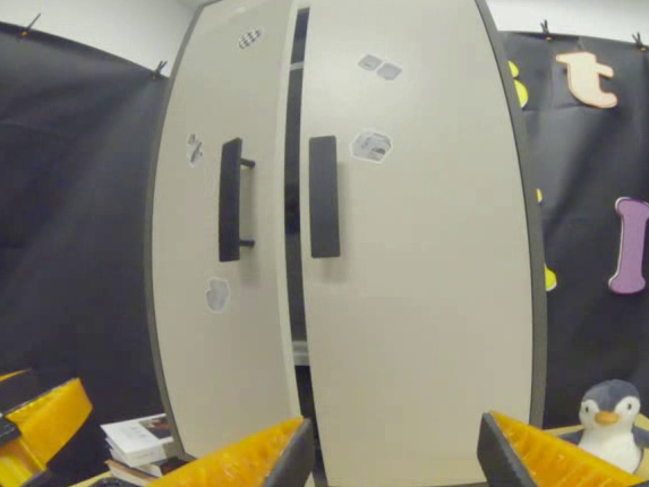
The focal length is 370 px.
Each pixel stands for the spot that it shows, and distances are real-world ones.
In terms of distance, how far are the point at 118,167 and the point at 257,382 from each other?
34.73 inches

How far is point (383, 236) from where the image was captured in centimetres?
35.1

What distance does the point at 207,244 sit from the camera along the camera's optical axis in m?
0.386

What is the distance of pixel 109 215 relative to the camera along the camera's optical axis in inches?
34.57

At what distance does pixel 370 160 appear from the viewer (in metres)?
0.365

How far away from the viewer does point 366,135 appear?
370mm

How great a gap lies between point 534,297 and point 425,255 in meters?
0.119

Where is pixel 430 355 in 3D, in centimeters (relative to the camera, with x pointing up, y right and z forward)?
(-12.2, 10.1, 32.4)

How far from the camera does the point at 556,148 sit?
0.777 metres

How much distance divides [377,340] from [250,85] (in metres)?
0.355

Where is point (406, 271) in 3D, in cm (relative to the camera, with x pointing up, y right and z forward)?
(-3.0, 7.8, 34.1)

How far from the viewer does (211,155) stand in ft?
1.325

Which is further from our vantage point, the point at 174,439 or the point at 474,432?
the point at 174,439

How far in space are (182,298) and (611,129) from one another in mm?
1065

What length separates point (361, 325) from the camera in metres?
0.346

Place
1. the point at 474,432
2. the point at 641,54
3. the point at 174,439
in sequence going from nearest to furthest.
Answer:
1. the point at 474,432
2. the point at 174,439
3. the point at 641,54

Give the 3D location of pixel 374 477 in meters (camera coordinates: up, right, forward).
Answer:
(-0.289, 0.044, 0.319)

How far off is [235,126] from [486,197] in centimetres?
28.7

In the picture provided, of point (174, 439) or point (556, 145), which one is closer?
point (174, 439)

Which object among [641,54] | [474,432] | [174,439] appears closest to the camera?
[474,432]

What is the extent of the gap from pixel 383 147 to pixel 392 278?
15.3cm

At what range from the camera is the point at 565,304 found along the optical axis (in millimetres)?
769

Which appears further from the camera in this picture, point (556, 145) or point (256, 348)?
point (556, 145)
